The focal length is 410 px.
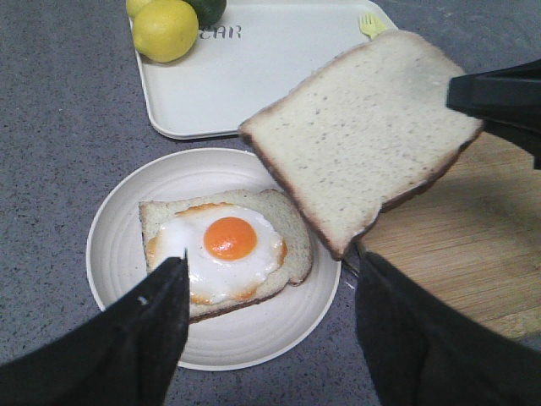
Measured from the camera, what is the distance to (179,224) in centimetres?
33.3

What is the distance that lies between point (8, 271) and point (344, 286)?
26.3 centimetres

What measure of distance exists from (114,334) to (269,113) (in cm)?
21.3

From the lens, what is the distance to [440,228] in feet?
1.28

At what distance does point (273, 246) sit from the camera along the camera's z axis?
33.9 centimetres

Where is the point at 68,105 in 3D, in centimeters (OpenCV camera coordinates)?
(-20.9, -8.2, 43.2)

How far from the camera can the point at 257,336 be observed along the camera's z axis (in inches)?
12.18

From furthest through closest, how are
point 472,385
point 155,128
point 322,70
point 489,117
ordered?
point 155,128 > point 322,70 > point 489,117 > point 472,385

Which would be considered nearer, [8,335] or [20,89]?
[8,335]

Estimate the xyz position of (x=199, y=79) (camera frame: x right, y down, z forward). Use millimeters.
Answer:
(-85, -123, 491)

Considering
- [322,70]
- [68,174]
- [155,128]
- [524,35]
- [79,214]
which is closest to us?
[322,70]

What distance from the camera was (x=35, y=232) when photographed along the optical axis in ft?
1.11

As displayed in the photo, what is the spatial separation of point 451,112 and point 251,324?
0.680 ft

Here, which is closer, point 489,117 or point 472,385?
point 472,385

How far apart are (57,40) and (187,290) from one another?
1.610ft

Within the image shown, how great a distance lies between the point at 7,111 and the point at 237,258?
28.4 centimetres

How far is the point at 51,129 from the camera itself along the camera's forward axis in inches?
16.07

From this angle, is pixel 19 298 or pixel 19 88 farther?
pixel 19 88

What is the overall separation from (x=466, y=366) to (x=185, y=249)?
10.48 inches

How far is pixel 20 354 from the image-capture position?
280 millimetres

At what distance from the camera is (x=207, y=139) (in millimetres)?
435

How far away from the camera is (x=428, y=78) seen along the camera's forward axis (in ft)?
0.91

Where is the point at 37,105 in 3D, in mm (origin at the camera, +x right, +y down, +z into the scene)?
(-238, -80, 426)
